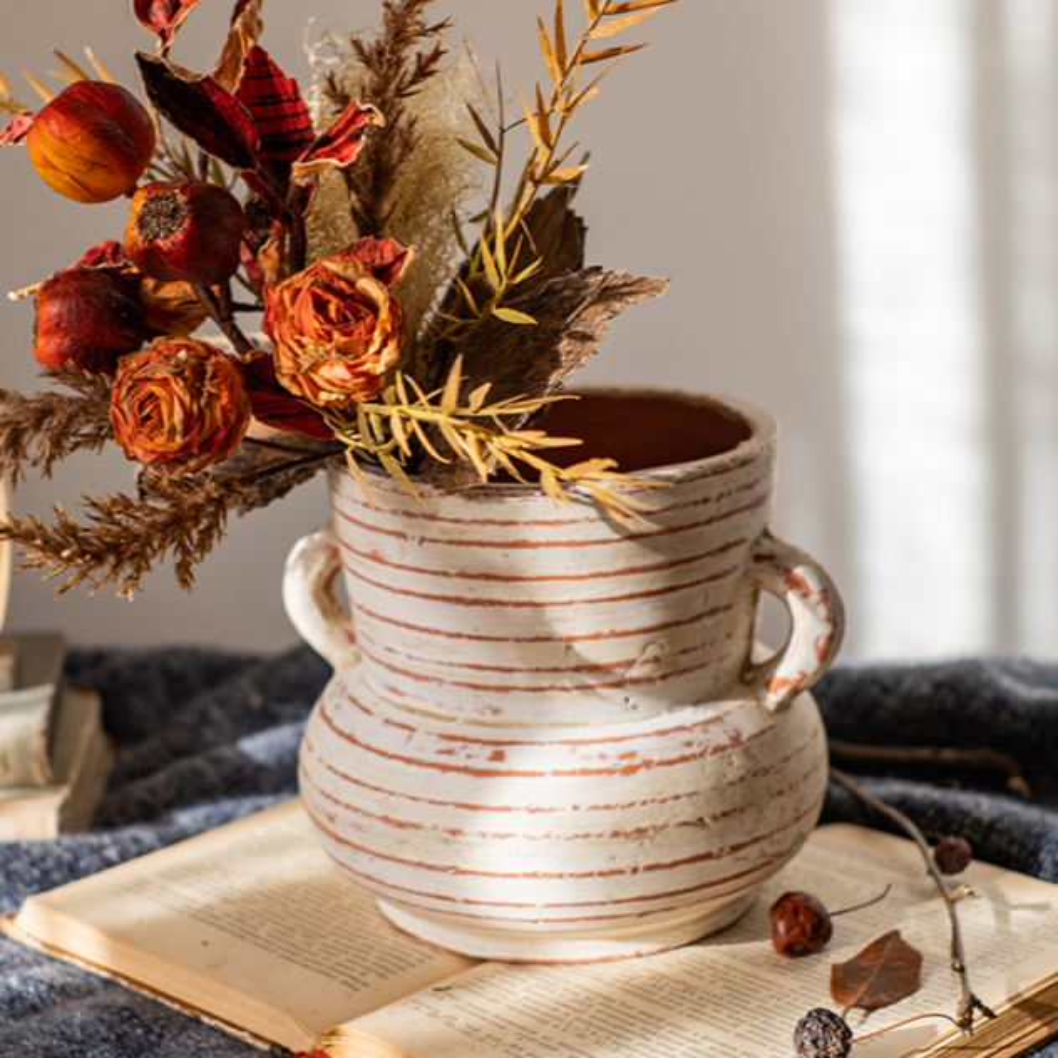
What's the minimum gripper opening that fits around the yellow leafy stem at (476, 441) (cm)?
I'd estimate 3.6 centimetres.
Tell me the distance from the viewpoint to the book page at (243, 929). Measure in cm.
That's 67.4 centimetres.
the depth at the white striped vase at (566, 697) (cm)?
It's roughly 61.1 centimetres from the lens.
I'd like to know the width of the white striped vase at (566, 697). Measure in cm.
roughly 17.8 centimetres
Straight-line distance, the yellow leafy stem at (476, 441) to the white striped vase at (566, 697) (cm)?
Estimated: 10.7 centimetres.
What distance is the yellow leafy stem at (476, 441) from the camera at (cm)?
53.8 centimetres or so.
